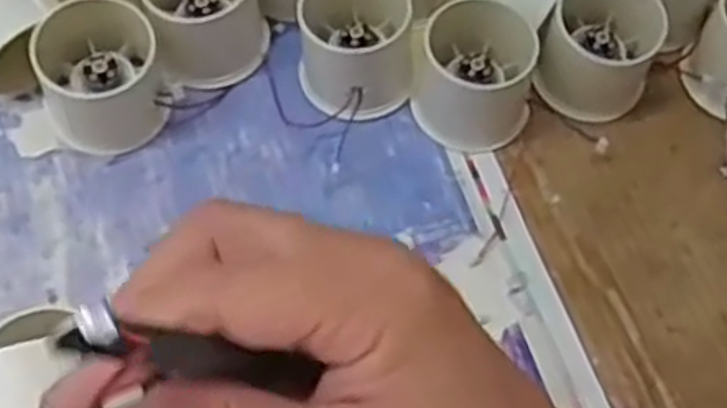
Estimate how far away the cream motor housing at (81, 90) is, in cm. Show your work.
Edges: (100, 0), (100, 156)
Real span ≈ 7.3 cm
Span in pixels = 156 - 0 = 156 px
Focal length ≈ 960 px
Distance from the camera = focal length * real span / span in pixels = 960 * 7.3 / 156 = 44.9 cm
